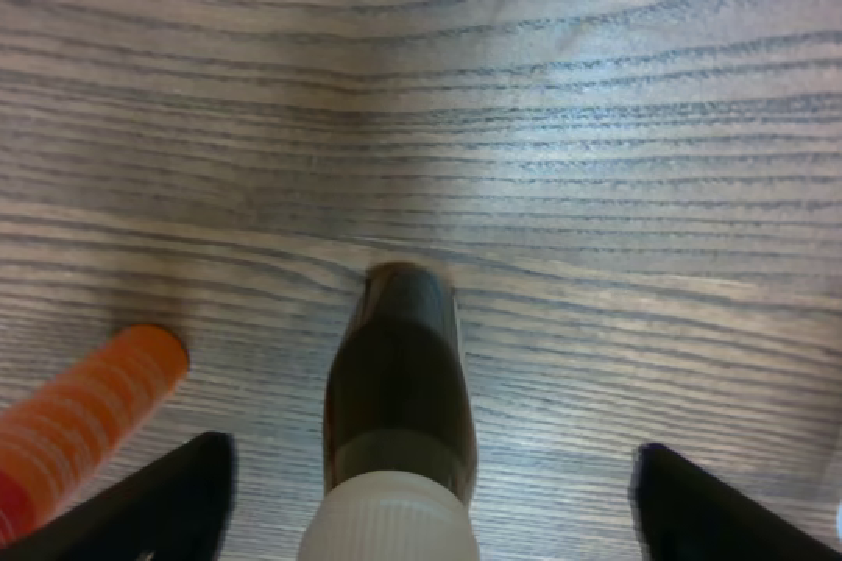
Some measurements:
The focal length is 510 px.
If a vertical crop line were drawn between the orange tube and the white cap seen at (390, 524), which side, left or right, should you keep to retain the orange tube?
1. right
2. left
2. left
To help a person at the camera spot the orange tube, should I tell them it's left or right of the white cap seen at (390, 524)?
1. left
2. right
1. left
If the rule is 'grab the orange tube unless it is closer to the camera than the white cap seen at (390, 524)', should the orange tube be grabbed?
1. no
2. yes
2. yes
